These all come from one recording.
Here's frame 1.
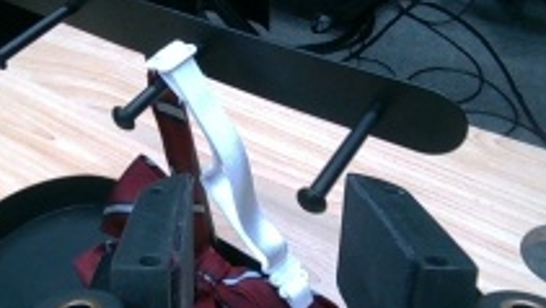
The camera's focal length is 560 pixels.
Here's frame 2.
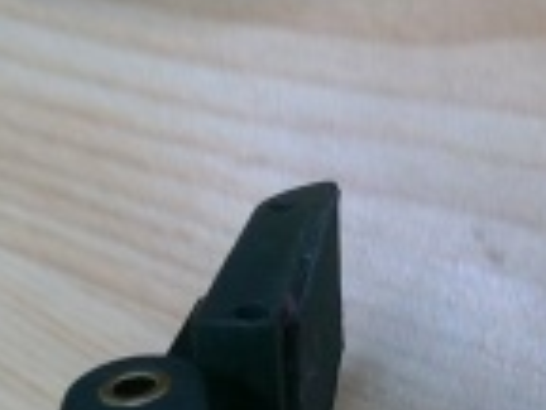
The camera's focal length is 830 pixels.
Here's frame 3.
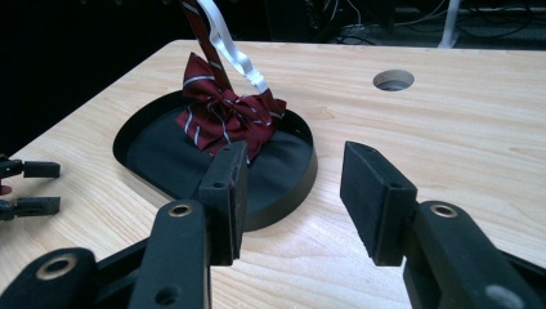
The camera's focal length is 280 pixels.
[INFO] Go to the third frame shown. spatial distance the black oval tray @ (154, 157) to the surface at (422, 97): 34.6 cm.
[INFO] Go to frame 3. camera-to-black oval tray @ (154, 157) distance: 37.8 cm.
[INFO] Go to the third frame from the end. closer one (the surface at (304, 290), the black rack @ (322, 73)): The black rack @ (322, 73).
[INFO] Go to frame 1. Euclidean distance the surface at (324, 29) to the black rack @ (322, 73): 161.7 cm.
